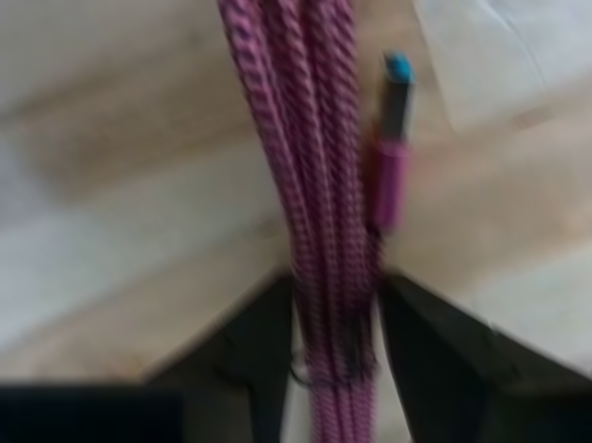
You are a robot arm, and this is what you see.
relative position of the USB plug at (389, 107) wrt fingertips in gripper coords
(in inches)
Right: 0.3 inches, then up: 1.8 inches, then back: 0.3 inches
